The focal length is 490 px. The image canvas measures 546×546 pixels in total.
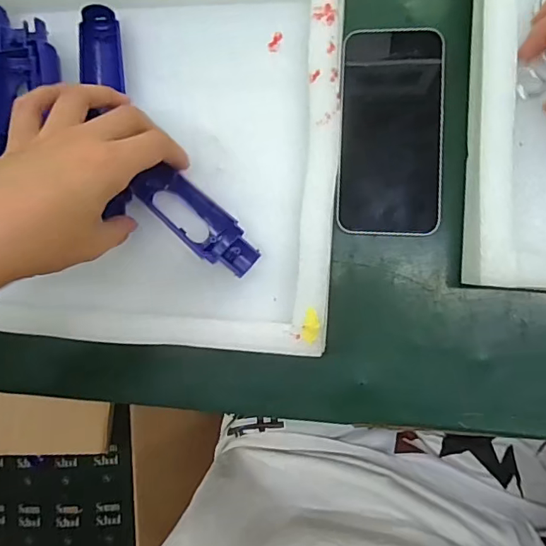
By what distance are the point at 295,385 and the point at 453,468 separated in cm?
23.9

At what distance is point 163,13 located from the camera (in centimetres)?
37.4

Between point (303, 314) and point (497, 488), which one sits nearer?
point (303, 314)

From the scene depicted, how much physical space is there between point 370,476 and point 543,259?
0.294 meters

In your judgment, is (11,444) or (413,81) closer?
(413,81)

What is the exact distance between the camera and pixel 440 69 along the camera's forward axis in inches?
14.17

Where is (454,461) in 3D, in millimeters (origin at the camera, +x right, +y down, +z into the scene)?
(189, 194, 527)

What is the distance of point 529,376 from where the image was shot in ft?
1.174

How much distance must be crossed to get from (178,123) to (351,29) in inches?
6.12

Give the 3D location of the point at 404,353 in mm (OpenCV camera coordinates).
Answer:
(98, 59, 371)

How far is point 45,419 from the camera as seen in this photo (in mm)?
642

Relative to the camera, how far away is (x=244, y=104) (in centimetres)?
37.6

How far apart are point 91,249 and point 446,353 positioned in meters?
0.259

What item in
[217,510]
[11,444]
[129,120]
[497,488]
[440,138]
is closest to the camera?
[129,120]

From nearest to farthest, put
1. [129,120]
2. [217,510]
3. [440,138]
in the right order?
[129,120]
[440,138]
[217,510]

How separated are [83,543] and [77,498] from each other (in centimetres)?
7.1

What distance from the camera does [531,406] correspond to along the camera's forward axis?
0.356 meters

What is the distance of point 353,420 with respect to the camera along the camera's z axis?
379mm

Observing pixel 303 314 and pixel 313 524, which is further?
pixel 313 524

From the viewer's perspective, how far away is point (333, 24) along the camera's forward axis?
33.8 cm

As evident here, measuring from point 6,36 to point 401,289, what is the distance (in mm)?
364

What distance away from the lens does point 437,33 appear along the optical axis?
0.363 meters

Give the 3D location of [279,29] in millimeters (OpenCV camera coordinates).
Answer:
(5, -190, 367)
